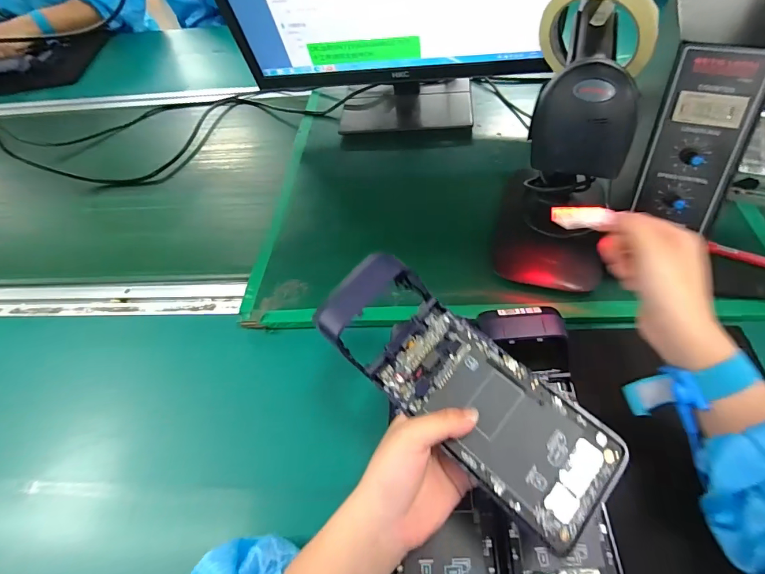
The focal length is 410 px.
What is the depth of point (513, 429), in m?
0.27
